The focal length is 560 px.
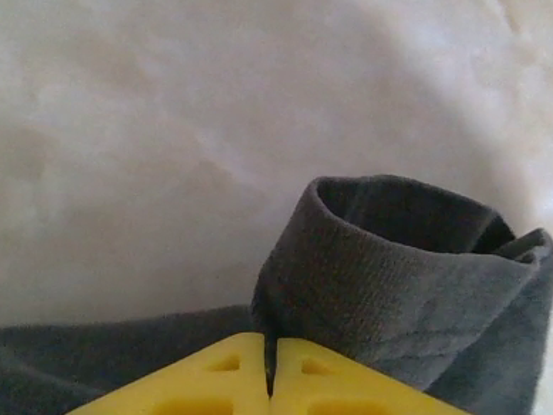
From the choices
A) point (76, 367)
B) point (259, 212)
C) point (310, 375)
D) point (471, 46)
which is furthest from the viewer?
point (471, 46)

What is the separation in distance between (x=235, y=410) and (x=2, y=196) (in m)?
0.10

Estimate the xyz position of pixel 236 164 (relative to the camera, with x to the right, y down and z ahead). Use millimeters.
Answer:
(-12, -13, 161)

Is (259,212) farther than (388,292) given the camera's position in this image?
Yes

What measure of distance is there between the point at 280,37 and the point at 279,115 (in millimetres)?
24

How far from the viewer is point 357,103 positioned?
175 mm

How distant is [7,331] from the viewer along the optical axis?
0.461 feet

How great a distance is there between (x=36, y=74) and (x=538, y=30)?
0.17m

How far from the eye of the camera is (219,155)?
160mm

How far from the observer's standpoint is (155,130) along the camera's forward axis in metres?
0.15

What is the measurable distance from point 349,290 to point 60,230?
0.08 metres

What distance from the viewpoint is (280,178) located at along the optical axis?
0.17 m

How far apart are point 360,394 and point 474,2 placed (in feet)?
0.53

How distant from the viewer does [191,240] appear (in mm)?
157

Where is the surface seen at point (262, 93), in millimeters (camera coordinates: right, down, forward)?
(-4, -34, 164)

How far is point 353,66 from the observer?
6.85 inches

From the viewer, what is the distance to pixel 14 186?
14.1 centimetres

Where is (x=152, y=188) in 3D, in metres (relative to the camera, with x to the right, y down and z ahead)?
(-0.034, -0.005, 0.153)

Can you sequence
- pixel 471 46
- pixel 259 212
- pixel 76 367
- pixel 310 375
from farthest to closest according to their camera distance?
pixel 471 46
pixel 259 212
pixel 76 367
pixel 310 375

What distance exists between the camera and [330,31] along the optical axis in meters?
0.17

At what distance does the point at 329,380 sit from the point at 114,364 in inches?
3.35

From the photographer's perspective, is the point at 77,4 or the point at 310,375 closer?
the point at 310,375

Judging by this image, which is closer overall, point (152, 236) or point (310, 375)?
point (310, 375)
